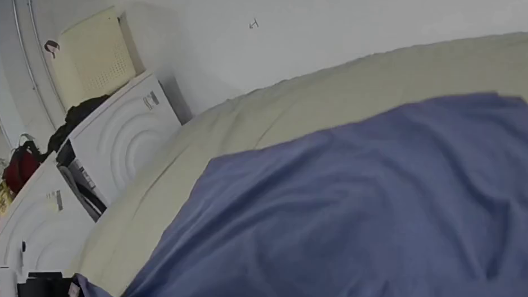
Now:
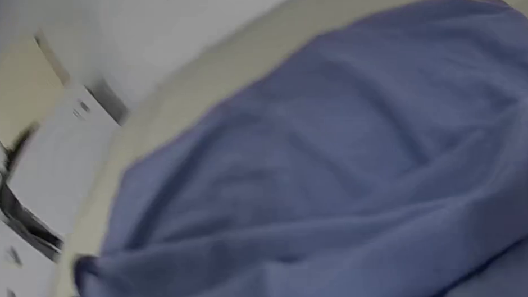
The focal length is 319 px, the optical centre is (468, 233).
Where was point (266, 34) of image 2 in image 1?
[346, 86]
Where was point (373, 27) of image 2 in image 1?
[441, 105]
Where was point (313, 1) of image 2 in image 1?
[385, 67]
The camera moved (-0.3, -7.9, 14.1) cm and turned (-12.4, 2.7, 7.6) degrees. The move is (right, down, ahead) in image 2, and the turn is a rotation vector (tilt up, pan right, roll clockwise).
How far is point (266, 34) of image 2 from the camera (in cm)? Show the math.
Same point in image 1: (346, 86)
Lens distortion: too large to triangulate
Estimated depth ~ 44.3 cm
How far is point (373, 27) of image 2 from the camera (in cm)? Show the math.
Same point in image 1: (441, 105)
Lens distortion: too large to triangulate
Estimated depth ~ 23.2 cm
